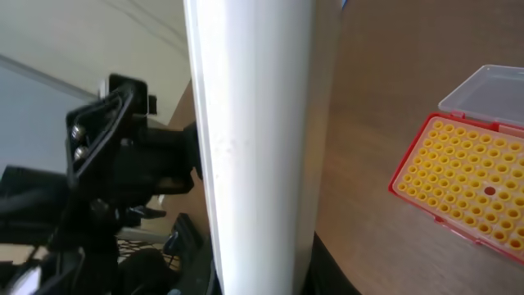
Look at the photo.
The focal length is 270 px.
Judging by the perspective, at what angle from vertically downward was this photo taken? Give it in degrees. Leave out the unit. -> 51
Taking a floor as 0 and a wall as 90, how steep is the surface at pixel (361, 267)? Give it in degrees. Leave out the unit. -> 0
